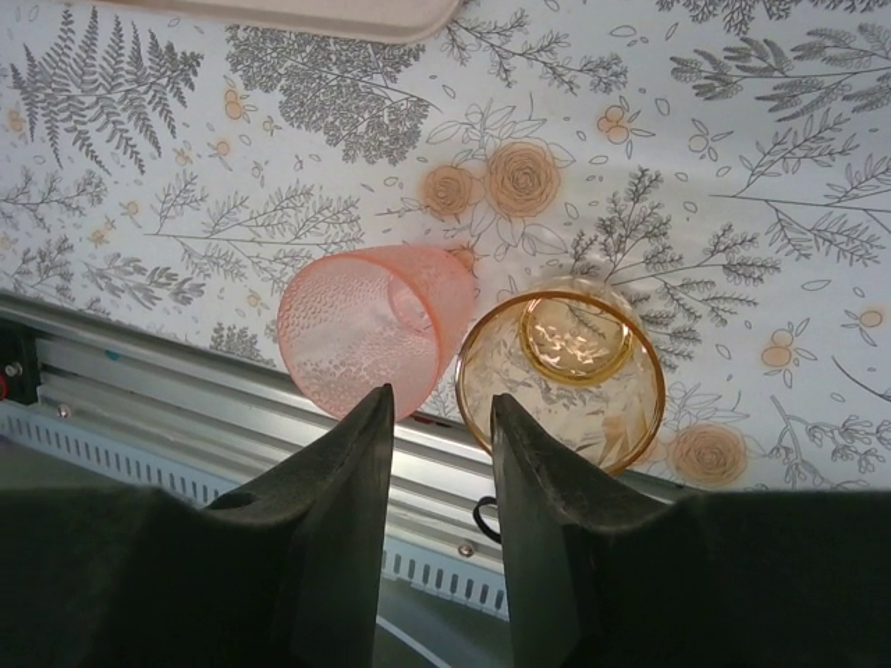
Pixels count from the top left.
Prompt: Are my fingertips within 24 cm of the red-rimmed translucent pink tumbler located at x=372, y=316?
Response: yes

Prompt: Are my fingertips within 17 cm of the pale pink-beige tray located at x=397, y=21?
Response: no

